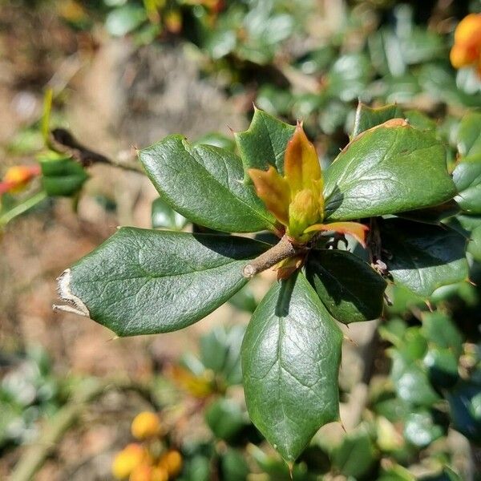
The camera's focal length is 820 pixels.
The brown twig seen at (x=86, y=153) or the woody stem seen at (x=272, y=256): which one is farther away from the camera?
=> brown twig
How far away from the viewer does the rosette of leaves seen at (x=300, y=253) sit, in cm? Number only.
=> 9
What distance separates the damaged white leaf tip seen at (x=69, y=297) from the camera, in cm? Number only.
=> 9
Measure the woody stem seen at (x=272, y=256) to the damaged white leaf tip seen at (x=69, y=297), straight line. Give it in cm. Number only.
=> 2
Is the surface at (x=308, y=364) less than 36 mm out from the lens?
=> no
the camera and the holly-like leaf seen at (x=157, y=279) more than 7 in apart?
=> no
